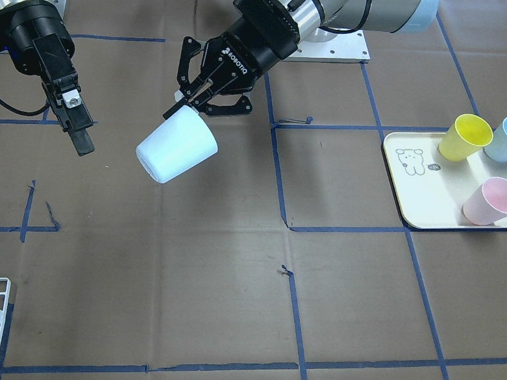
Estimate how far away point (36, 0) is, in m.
0.537
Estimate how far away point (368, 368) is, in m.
0.752
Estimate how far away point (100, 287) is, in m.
0.796
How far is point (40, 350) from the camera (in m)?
0.740
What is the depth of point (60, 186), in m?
0.891
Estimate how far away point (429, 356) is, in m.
0.766
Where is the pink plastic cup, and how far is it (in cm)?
(497, 199), 87.6 cm
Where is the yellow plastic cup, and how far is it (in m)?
(470, 134), 0.938 m
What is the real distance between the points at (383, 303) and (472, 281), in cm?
18.1
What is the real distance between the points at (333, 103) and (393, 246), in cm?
34.4
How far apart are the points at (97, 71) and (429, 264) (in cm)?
79.4
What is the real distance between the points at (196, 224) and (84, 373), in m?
0.316
